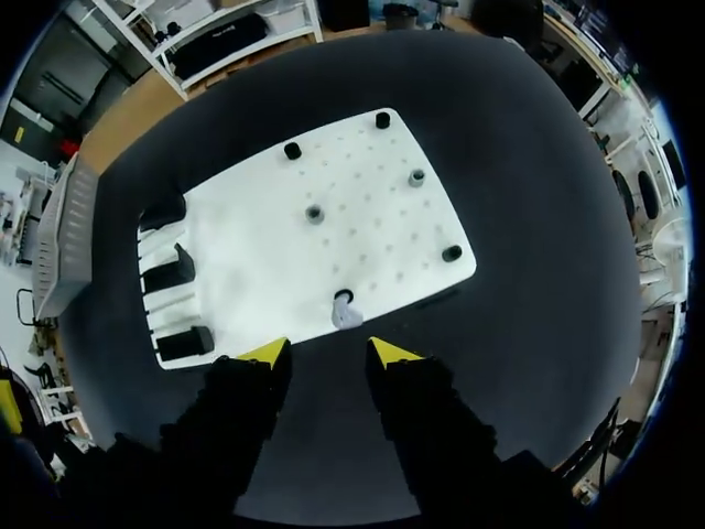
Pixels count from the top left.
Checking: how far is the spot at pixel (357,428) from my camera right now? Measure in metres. approx. 0.147 metres
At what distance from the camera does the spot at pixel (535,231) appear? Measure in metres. approx. 0.154 metres
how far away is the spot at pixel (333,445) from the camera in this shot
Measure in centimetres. approx. 14.6 centimetres
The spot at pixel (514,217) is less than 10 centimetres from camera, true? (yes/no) no
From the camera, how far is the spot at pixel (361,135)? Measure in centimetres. approx. 17.7 centimetres
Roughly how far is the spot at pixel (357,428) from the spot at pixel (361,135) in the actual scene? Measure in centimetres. approx. 23.9 centimetres
